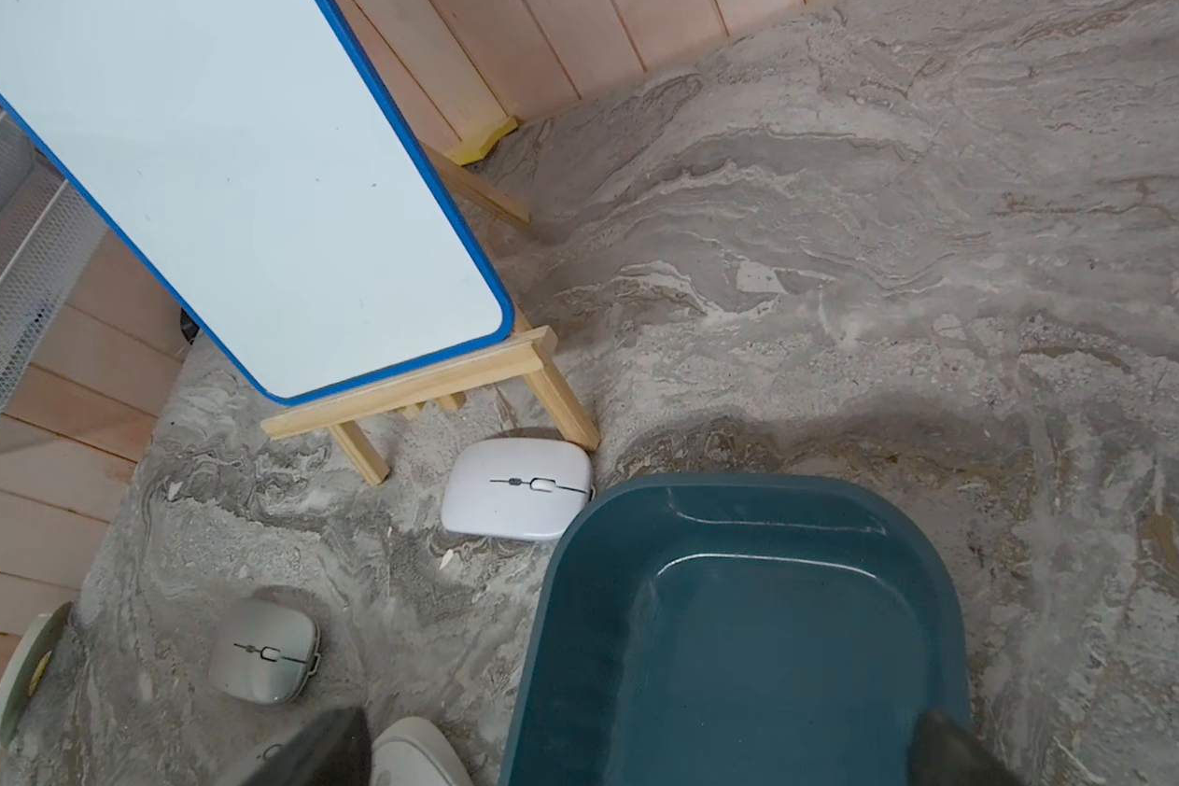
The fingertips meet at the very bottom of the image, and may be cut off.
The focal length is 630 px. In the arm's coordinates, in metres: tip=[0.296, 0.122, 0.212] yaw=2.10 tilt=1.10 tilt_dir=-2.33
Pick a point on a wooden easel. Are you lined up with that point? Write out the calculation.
Wooden easel: at (440, 385)
Spot straight below the gripper: (891, 784)
Offset right in the image: about -0.193 m
Offset up in the image: about 0.180 m
Image right, in the arm's axes = (cos(yaw), sin(yaw)) = (cos(2.10), sin(2.10)) = (-0.505, 0.863)
Image up, in the arm's axes = (-sin(yaw), cos(yaw)) = (-0.863, -0.505)
Move = offset right * image right + offset up * image up = -0.193 * (-0.505, 0.863) + 0.180 * (-0.863, -0.505) = (-0.058, -0.257) m
New position = tip + move = (0.296, 0.122) + (-0.058, -0.257) = (0.238, -0.135) m
Length of the move = sqrt((-0.058)^2 + (-0.257)^2) = 0.263 m
Lined up (within 0.02 m)? 0.263 >= 0.02, so no
